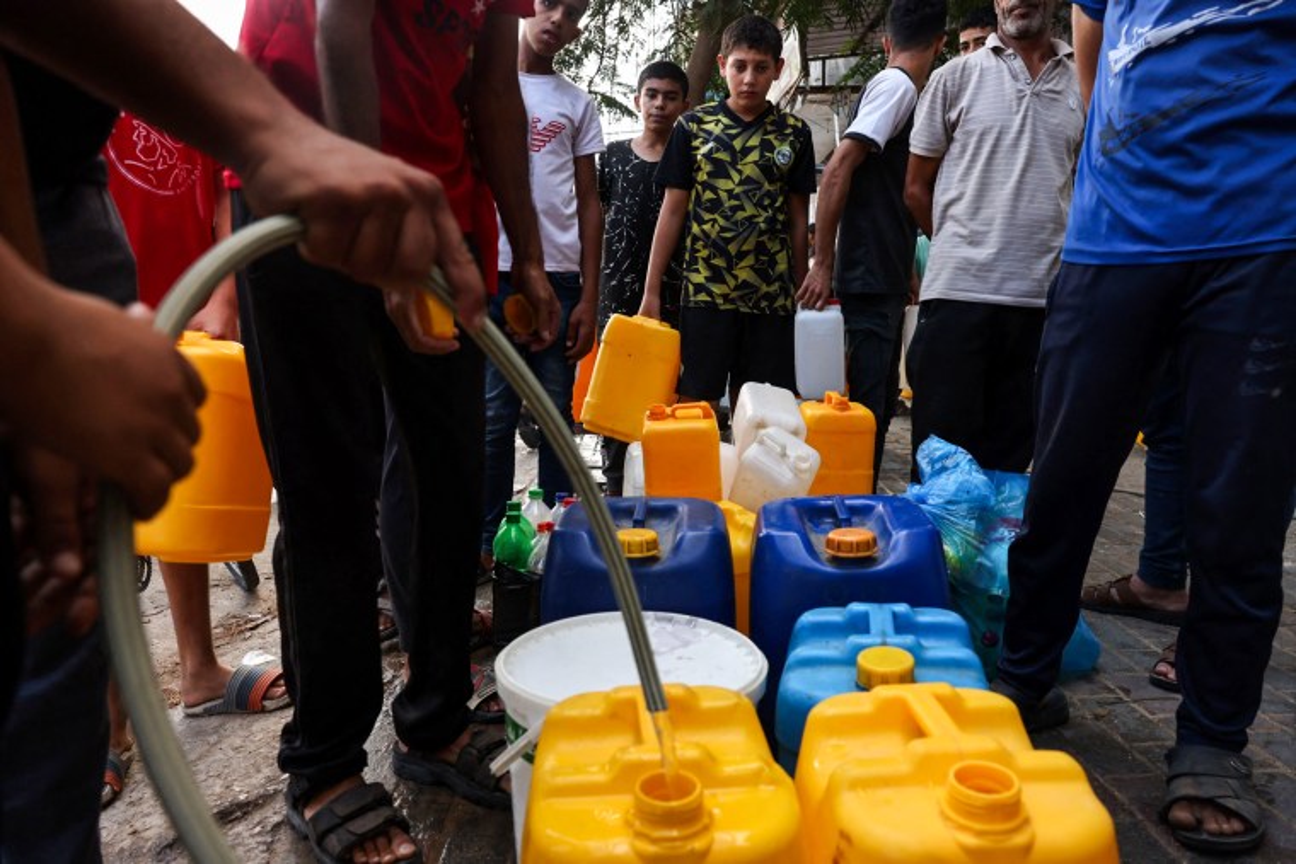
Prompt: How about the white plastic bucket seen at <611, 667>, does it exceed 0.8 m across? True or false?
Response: False.

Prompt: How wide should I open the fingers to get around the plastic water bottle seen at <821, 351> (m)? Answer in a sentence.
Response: The plastic water bottle seen at <821, 351> measures 0.14 m across.

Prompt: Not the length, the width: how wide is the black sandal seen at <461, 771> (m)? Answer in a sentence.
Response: The true width of the black sandal seen at <461, 771> is 0.09 m.

